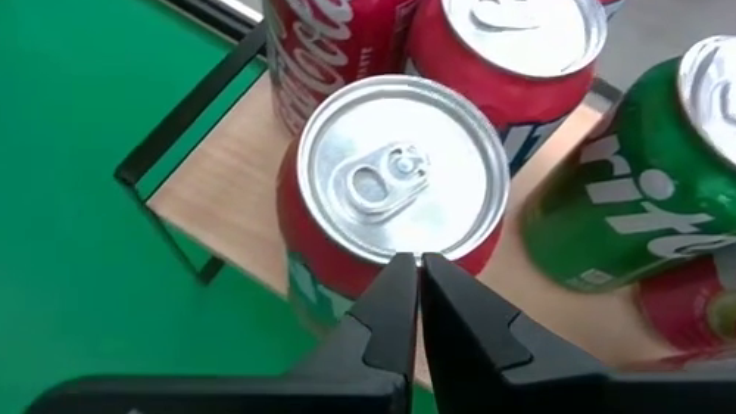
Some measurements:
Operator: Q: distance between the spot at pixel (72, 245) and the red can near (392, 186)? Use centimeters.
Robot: 33.8 cm
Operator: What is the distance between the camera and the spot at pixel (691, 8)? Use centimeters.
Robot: 176.4 cm
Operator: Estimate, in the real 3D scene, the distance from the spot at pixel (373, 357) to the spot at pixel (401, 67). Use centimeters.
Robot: 14.4 cm
